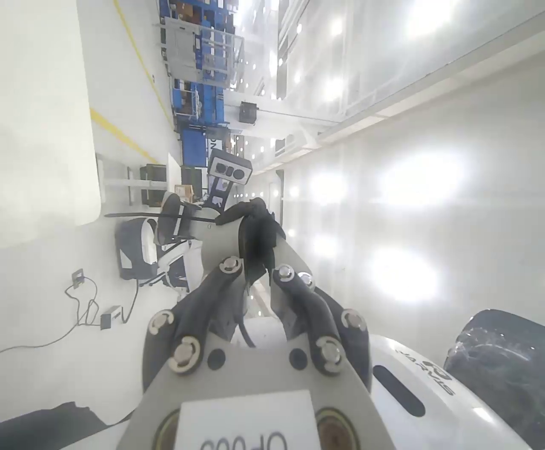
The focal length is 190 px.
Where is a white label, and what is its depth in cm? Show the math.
Position in the image: (279, 421)
Endpoints: (179, 420), (315, 420)
Apparent size = 315 - 179 = 136 px
Real size: about 3.6 cm
Depth = focal length * real size / apparent size = 190 * 3.6 / 136 = 5.0 cm
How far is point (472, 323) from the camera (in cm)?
42.6
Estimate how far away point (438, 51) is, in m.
3.100
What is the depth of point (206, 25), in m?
4.093
